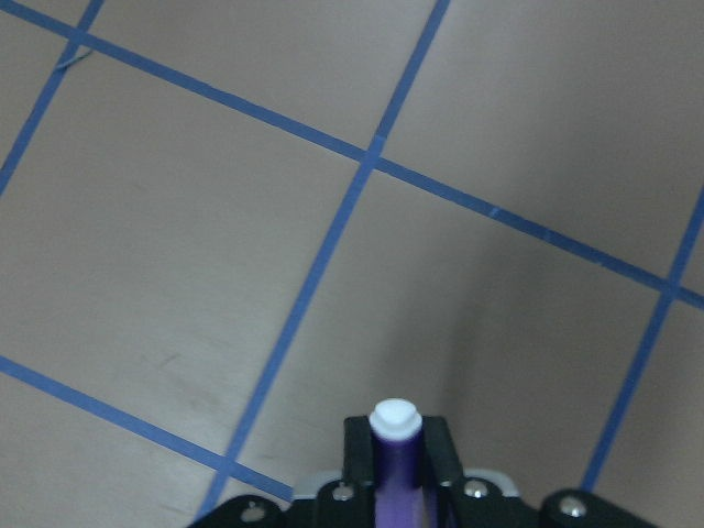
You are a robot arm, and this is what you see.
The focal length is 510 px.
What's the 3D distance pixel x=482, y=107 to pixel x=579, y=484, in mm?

Around 286 millimetres.

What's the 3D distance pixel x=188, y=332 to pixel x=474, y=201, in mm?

Around 230 millimetres.

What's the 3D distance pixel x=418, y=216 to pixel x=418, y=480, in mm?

Around 249 millimetres.

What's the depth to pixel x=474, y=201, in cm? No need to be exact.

Around 38 centimetres.

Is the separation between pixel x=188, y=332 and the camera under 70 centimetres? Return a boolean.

True

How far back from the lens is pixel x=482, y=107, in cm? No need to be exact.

Around 39 centimetres.

